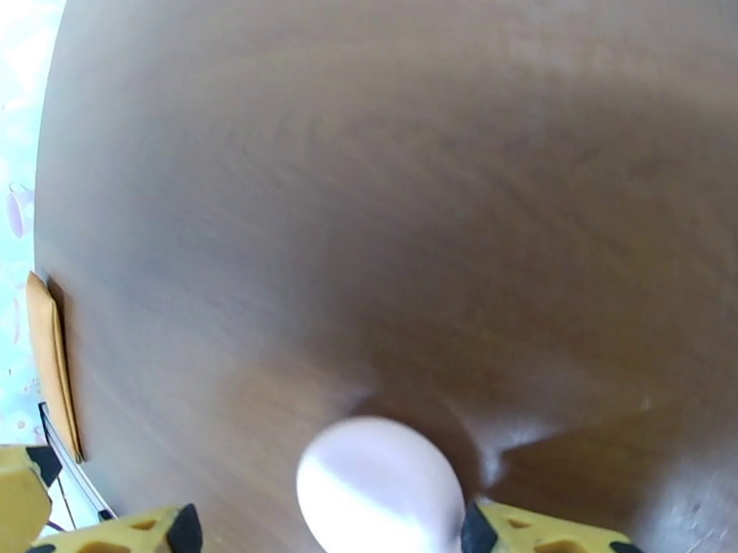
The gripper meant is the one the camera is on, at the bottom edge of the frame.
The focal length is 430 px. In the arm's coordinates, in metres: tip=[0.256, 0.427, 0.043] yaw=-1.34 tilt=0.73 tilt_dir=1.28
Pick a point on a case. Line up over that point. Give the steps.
Case: pixel (379, 499)
Going straight down, the gripper lands at: (372, 510)
Offset right in the picture ≈ 0.001 m
Offset up in the picture ≈ 0.003 m
Picture right, in the arm's axes = (cos(yaw), sin(yaw)) = (cos(-1.34), sin(-1.34)) = (0.229, -0.973)
Picture up, in the arm's axes = (-sin(yaw), cos(yaw)) = (0.973, 0.229)
Move = offset right × picture right + offset up × picture up = 0.001 × (0.229, -0.973) + 0.003 × (0.973, 0.229) = (0.003, 0.000) m
New position = tip + move = (0.256, 0.427) + (0.003, 0.000) = (0.259, 0.427) m
Distance to move = √(0.003² + 0.000²) = 0.003 m
Lined up before moving (within 0.02 m)? 0.003 < 0.02, so yes
